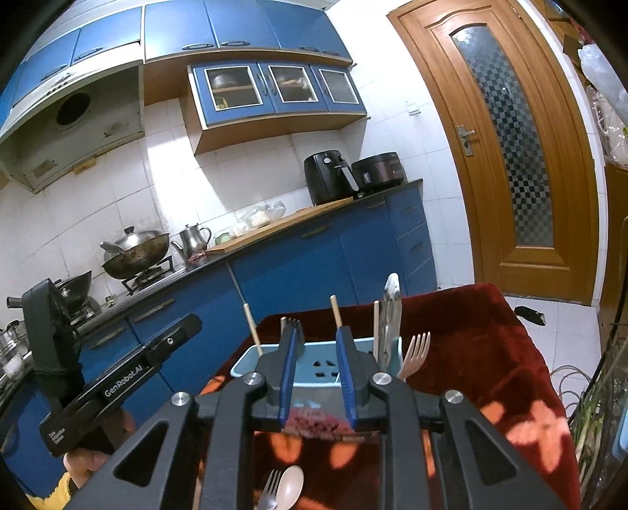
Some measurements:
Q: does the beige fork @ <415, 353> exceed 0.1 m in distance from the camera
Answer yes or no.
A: Yes
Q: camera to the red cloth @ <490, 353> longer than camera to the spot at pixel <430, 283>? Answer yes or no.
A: No
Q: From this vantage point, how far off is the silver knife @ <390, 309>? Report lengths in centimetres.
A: 22.4
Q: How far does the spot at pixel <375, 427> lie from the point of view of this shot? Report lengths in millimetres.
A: 64
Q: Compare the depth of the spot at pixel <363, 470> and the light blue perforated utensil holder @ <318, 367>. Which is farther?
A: light blue perforated utensil holder @ <318, 367>
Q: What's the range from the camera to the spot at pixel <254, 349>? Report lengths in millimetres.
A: 300
